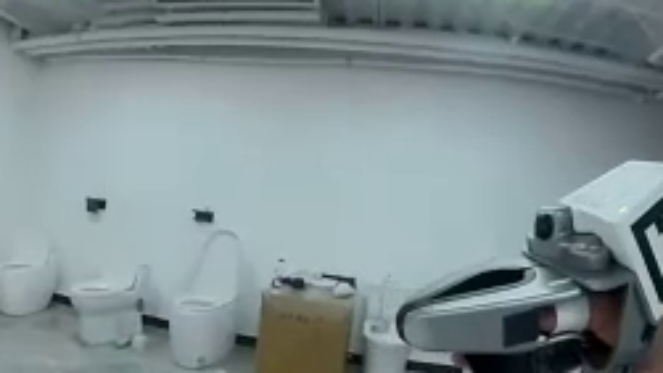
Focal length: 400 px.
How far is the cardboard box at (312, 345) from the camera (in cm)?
251.8
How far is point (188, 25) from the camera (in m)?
3.009
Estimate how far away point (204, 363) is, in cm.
276.3
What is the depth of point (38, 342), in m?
2.567
